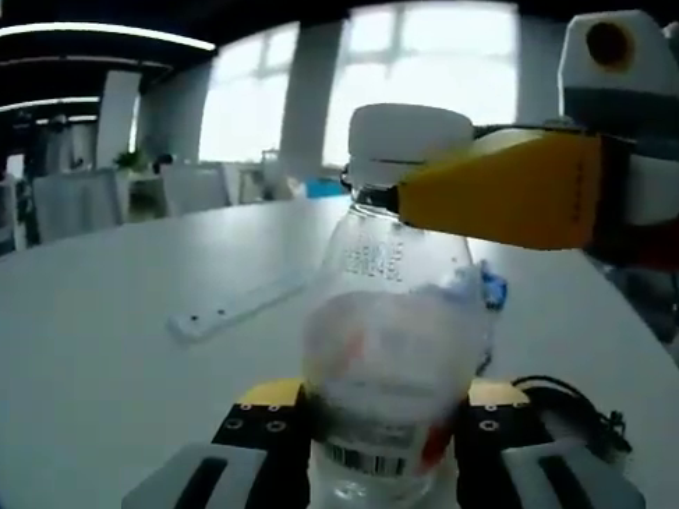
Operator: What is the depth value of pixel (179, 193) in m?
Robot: About 1.25 m.
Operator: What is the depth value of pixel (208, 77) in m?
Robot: About 3.57 m.
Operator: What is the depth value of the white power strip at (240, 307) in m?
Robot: About 0.34 m.
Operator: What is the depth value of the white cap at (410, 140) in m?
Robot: About 0.06 m.
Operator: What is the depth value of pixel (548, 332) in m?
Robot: About 0.32 m.
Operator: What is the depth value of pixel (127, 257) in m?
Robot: About 0.45 m.
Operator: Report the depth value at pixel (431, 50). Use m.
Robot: About 2.09 m.
